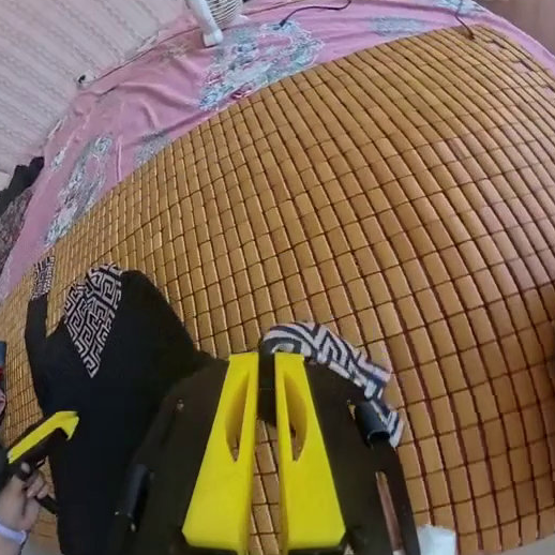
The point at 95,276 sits 55 cm from the camera.
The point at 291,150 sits 48 cm from the camera.
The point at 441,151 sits 38 cm from the camera.
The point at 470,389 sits 27 cm from the camera.
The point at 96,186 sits 73 cm from the camera.
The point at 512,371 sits 26 cm from the camera.
